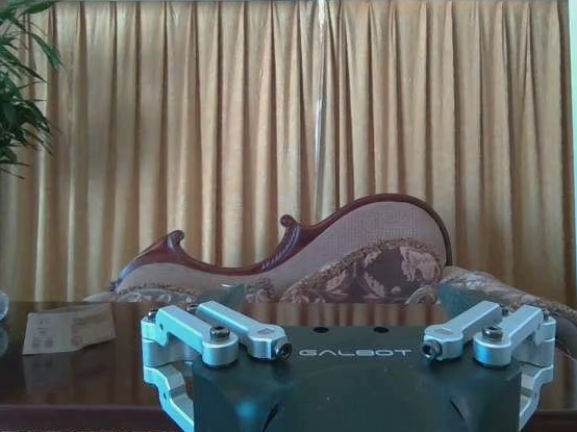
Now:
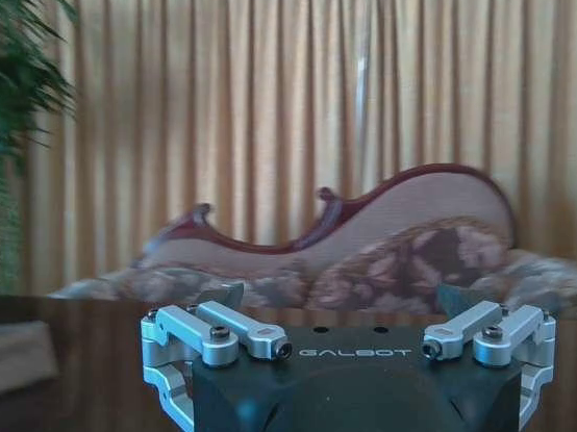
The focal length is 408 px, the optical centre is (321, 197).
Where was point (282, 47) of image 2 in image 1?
[248, 90]
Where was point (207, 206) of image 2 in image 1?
[180, 232]
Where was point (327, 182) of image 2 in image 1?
[288, 210]
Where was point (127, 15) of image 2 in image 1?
[103, 57]
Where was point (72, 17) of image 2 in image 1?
[53, 60]
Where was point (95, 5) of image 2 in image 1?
[71, 48]
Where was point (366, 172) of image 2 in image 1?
[322, 201]
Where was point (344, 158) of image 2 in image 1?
[303, 189]
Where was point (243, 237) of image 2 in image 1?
[211, 261]
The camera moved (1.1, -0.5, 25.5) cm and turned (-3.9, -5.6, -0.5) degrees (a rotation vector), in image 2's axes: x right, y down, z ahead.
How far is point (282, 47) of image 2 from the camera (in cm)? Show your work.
Match in image 1: (248, 90)
Lens distortion: small
With the camera's turn undone = (248, 90) rotated by (3.9, 5.6, 0.5) degrees = (289, 61)
Parallax in y = 61 − 47 = 14 px
Pixels from centre = 61 − 197 = -136 px
Depth = (focal length × move down − pixels from centre × move ahead) ÷ parallax = (408 × (-0.5) − (-136) × 25.5) ÷ 14 = (-204 − (-3468)) ÷ 14 = 3264 ÷ 14 = 233.1 cm
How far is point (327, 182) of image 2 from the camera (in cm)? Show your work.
Match in image 1: (288, 210)
Lens distortion: small
With the camera's turn undone = (288, 210) rotated by (3.9, 5.6, 0.5) degrees = (328, 182)
Parallax in x = 328 − 327 = 1 px, too small to triangulate
Depth ≈ 226.7 cm
